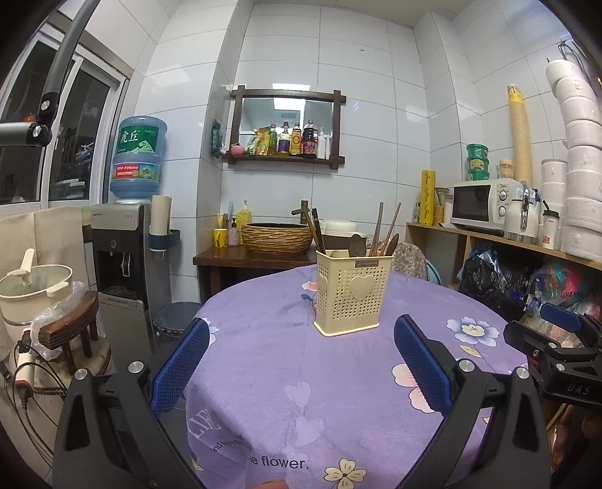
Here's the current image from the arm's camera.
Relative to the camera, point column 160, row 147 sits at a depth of 84.6 cm.
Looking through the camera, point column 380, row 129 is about 139.5 cm away.
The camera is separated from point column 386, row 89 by 133.3 cm.
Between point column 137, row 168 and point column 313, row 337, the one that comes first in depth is point column 313, row 337.
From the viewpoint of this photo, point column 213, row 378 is 27.1 cm away.
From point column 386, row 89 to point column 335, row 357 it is 180.4 cm.
